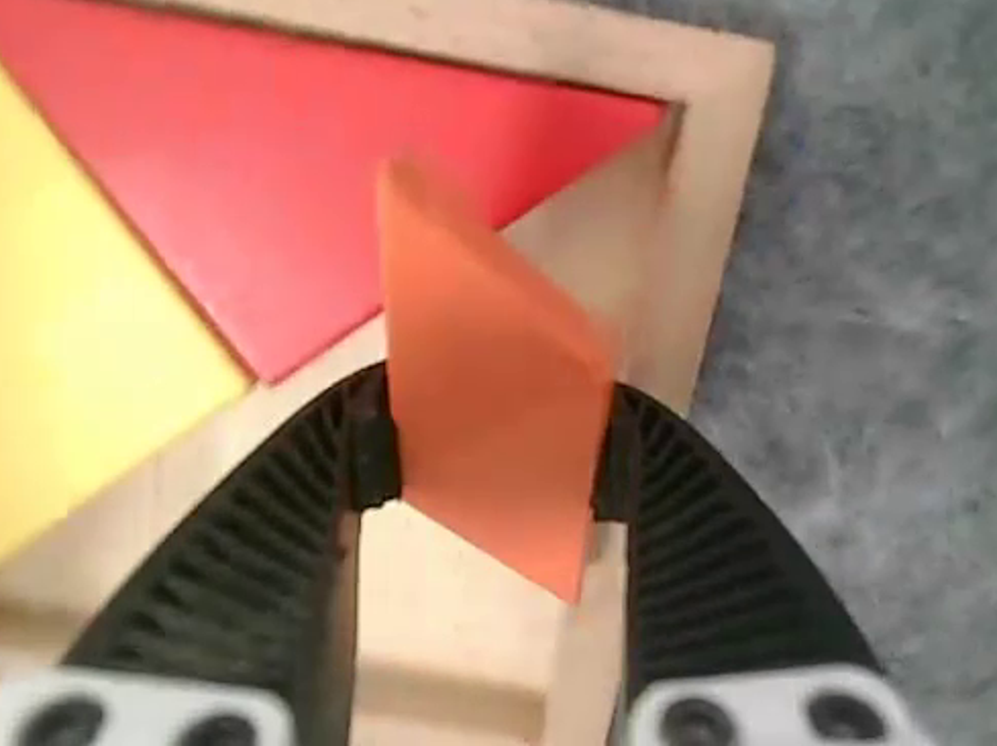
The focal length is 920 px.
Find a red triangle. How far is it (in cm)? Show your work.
Location: (235, 139)
Edges: (246, 361), (306, 38)
Apparent size = √((306 - 246)² + (361 - 38)²) = 329 px
True size ≈ 4.7 cm
Depth = focal length · true size / apparent size = 920 · 4.7 / 329 = 13.1 cm
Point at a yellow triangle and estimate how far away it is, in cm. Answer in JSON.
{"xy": [64, 359], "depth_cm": 13.5}
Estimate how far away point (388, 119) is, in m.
0.12
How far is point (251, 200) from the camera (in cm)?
12.8
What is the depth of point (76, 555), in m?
0.15
